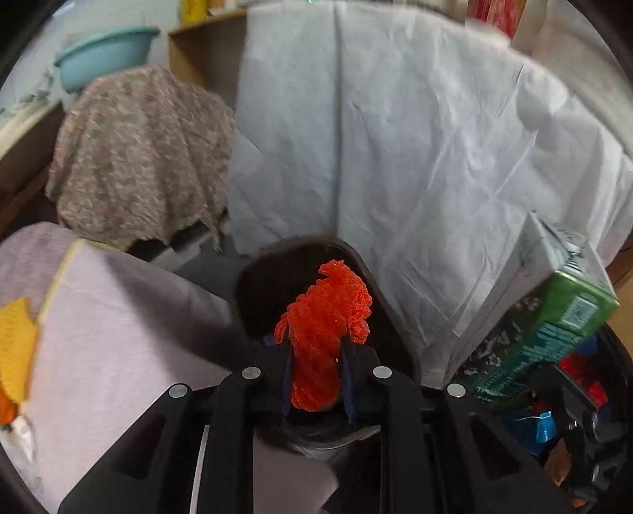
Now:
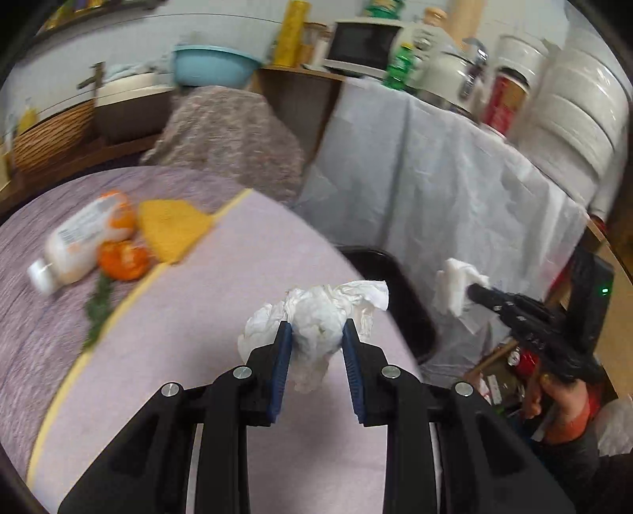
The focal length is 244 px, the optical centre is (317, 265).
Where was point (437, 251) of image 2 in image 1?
[417, 236]
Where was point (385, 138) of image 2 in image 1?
[312, 68]
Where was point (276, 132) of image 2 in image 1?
[189, 100]
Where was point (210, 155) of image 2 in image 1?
[114, 157]
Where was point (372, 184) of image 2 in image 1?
[306, 139]
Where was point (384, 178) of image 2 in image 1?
[321, 128]
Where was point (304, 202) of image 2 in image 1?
[233, 178]
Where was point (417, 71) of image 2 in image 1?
out of view
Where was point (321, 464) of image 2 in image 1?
out of view
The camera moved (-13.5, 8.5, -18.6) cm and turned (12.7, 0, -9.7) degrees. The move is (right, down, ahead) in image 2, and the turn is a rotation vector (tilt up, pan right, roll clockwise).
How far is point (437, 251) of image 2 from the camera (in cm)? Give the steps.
Match in image 1: (417, 236)
Lens distortion: too large to triangulate
Depth ≈ 50.3 cm
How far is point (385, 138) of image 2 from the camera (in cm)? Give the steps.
Match in image 1: (312, 68)
Lens distortion: too large to triangulate
Depth ≈ 54.2 cm
